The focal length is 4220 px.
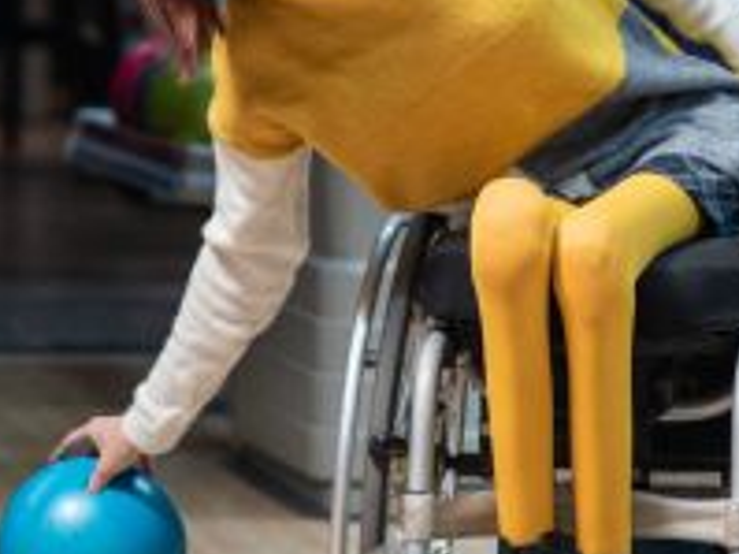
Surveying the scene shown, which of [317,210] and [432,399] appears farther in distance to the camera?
[317,210]

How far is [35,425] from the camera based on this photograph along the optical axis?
713 cm

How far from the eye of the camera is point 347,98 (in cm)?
439

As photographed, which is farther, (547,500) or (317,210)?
(317,210)

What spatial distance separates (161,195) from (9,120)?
18.5 ft

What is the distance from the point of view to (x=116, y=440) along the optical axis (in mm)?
4693

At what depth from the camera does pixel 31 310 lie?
28.4 feet

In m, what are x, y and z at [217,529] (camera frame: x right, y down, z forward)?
(-0.22, 0.37, 6.18)

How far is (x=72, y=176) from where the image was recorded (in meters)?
11.8

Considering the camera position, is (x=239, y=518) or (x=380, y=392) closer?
(x=380, y=392)

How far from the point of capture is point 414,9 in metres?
4.34

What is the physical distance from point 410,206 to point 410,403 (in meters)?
0.24

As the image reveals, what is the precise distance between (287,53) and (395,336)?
0.35 metres

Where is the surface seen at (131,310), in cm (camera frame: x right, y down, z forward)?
(-49, 7, 870)

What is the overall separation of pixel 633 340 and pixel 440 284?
0.70ft

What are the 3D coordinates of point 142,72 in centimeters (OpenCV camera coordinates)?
(-38, -35, 717)

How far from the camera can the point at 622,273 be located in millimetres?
4292

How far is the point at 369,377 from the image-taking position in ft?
14.8

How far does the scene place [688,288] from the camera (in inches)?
172

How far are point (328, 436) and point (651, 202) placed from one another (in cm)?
202

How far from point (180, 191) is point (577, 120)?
235 centimetres
